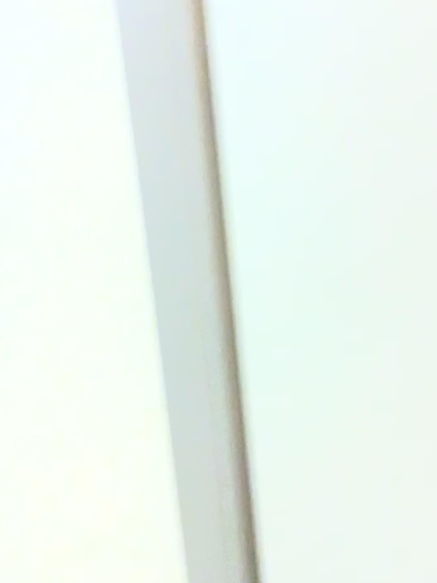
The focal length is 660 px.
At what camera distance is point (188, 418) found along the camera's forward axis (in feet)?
2.55

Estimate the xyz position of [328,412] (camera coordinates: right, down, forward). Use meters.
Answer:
(0.08, 0.09, 0.49)

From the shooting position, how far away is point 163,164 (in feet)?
2.39

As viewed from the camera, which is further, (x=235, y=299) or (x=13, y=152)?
(x=13, y=152)

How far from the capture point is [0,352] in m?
1.32

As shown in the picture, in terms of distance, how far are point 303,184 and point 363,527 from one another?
0.25 metres

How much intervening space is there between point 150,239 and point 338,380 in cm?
37

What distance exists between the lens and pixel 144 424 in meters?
1.01

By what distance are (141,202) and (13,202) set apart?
461mm

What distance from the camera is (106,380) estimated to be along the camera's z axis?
1057mm

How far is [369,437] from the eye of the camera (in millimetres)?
438

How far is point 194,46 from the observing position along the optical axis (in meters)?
0.62

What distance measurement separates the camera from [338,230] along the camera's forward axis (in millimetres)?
434

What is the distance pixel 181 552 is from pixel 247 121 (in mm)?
568

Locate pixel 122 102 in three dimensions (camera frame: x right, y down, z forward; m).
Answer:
(-0.10, -0.21, 0.72)

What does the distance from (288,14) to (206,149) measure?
0.20m

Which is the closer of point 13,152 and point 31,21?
point 31,21

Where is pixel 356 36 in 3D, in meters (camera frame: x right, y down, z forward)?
(0.08, -0.15, 0.38)

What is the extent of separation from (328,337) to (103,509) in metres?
0.83

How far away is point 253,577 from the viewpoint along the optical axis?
0.73m

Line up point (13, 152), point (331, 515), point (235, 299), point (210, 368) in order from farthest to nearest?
point (13, 152)
point (210, 368)
point (235, 299)
point (331, 515)

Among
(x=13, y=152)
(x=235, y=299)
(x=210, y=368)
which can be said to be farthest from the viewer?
(x=13, y=152)
